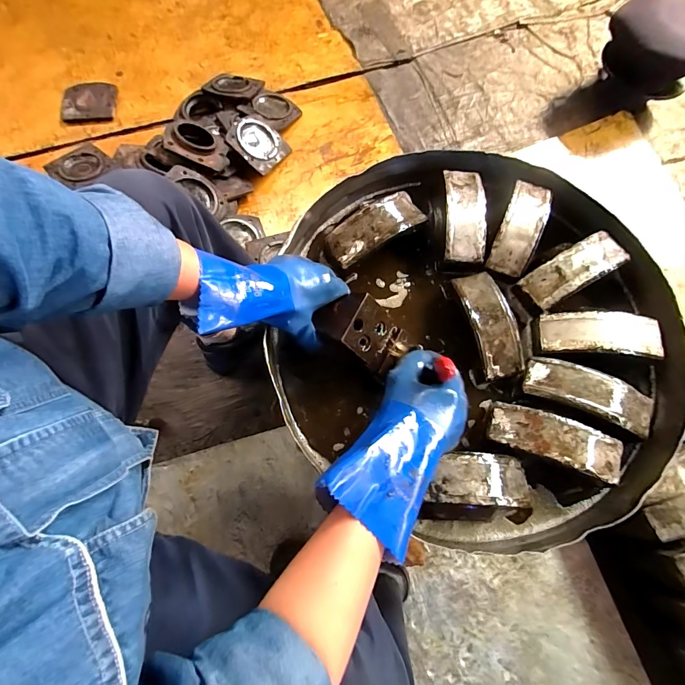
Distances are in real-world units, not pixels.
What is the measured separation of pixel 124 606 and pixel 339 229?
1.592ft

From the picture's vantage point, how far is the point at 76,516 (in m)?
0.24

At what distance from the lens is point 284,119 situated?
116.1 cm

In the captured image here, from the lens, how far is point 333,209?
0.61 metres

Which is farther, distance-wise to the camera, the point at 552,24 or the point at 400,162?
the point at 552,24

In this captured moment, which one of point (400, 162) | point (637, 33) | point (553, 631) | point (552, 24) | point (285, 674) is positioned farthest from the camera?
point (552, 24)

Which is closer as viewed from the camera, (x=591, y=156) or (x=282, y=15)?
(x=591, y=156)

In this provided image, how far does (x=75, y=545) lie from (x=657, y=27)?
1.69m

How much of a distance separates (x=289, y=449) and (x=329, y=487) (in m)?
0.53

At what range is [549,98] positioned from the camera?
1.23 metres

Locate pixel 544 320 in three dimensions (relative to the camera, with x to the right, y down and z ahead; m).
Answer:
(0.296, -0.032, 0.534)

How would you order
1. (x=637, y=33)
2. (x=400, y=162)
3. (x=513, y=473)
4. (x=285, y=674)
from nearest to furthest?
(x=285, y=674), (x=513, y=473), (x=400, y=162), (x=637, y=33)

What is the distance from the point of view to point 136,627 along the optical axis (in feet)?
0.68

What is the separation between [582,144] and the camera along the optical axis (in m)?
1.15

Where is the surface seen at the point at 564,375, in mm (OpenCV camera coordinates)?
(302, 44, 495)

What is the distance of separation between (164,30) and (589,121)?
1.58 meters

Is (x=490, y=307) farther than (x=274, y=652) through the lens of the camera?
Yes

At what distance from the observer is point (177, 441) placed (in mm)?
831

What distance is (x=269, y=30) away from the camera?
137.2 centimetres

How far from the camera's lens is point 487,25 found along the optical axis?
1.34 meters

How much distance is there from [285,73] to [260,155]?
41.7 cm

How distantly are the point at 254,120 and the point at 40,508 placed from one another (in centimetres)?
116.5

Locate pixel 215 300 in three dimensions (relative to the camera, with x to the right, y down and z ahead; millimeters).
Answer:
(-134, -44, 386)
